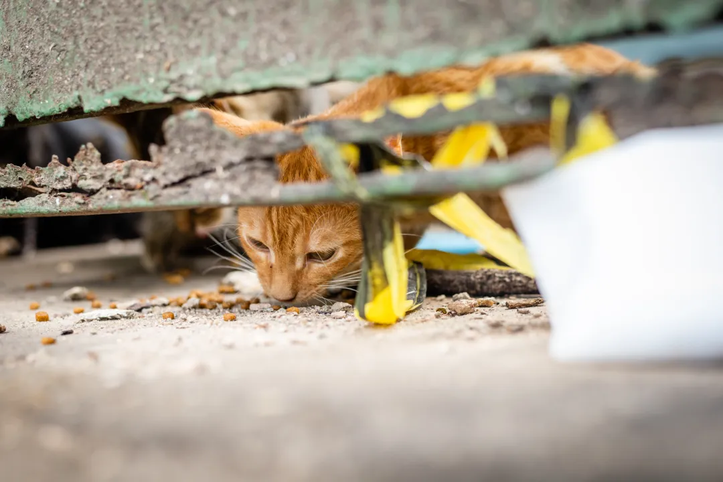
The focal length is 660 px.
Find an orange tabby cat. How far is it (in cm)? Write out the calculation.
Position in the image: (335, 228)
Endpoints: (248, 254), (588, 44)
Size in pixels = sqrt((588 - 248)**2 + (254 - 44)**2) = 400 px
Physical size ~ 31.0 cm
Depth = focal length * physical size / size in pixels = 660 * 31.0 / 400 = 51.1 cm
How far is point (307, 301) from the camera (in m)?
0.52
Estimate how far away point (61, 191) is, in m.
0.44
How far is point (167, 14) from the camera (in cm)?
39.7
